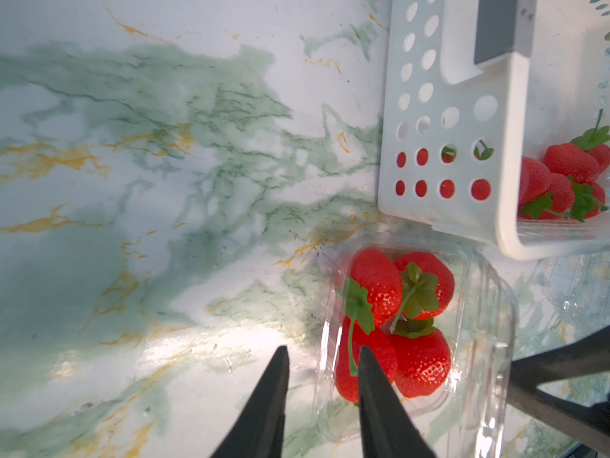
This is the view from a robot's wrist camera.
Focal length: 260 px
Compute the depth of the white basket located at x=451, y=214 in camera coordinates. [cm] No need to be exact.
The white basket located at x=451, y=214 sits about 11 centimeters away.
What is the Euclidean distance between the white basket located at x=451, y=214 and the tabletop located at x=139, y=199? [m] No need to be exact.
I get 0.13 meters.
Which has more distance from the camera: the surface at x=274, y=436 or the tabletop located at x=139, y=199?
Probably the tabletop located at x=139, y=199.
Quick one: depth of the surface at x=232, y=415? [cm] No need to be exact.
About 14 centimeters from the camera.
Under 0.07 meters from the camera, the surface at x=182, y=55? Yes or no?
no
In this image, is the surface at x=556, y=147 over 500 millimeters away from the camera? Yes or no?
no
